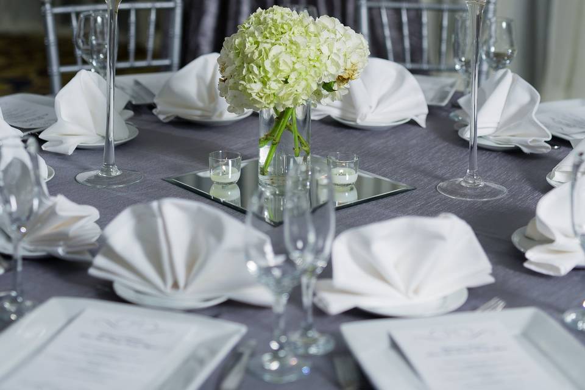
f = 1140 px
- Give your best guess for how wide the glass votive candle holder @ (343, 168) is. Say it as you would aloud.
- Six centimetres.
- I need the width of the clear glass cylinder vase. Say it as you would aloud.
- Nine centimetres.
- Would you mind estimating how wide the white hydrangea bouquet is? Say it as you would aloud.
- Twenty-four centimetres.
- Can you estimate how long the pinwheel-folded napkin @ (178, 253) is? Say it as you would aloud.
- Twenty-three centimetres.
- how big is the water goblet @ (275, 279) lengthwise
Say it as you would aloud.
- Twenty-three centimetres.
